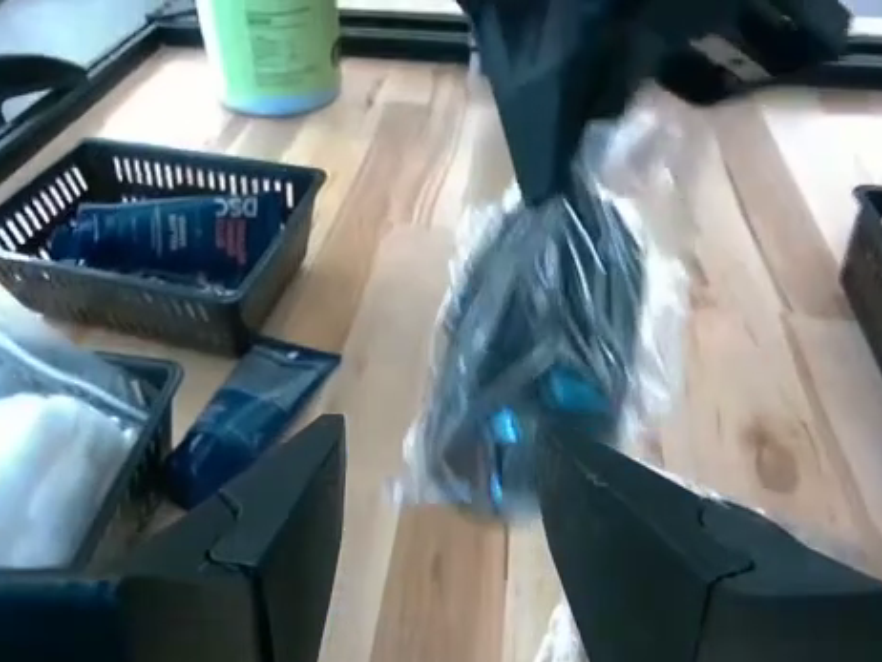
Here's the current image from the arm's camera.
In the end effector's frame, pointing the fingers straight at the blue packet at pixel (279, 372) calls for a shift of 2 inches to the left and 2 inches down.
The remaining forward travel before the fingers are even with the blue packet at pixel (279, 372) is 7 inches.
